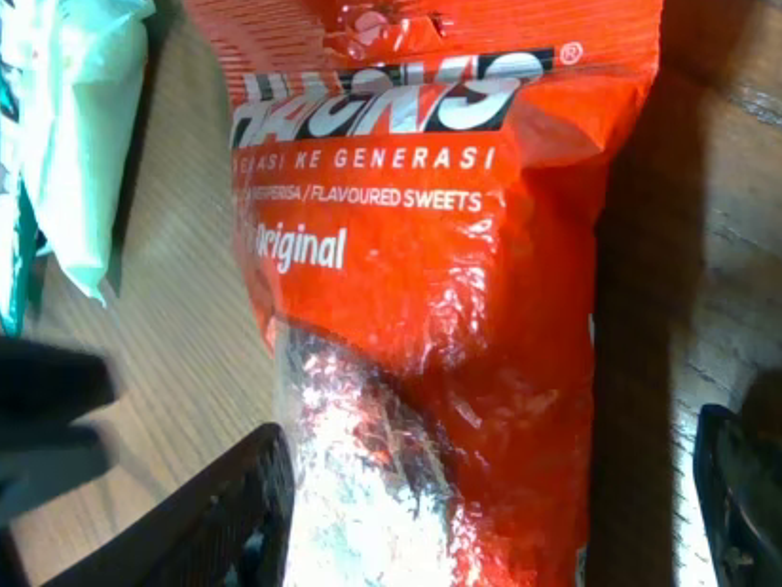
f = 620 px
Going sideways from the left border of the picture to the red pack at pixel (x=439, y=54), would the path cross the green packet at pixel (x=59, y=6)'s horizontal position?
Answer: yes
If the green packet at pixel (x=59, y=6) and the red pack at pixel (x=439, y=54) swapped places, would the green packet at pixel (x=59, y=6) look bigger to the camera afterward?
Answer: yes
If the gripper always grabs whichever remaining object is closest to the camera, would it grab the green packet at pixel (x=59, y=6) later than the red pack at pixel (x=439, y=54)?
Answer: yes
Scanning the image right to left, which of the green packet at pixel (x=59, y=6) or the red pack at pixel (x=439, y=54) would the arm reach last?
Answer: the green packet
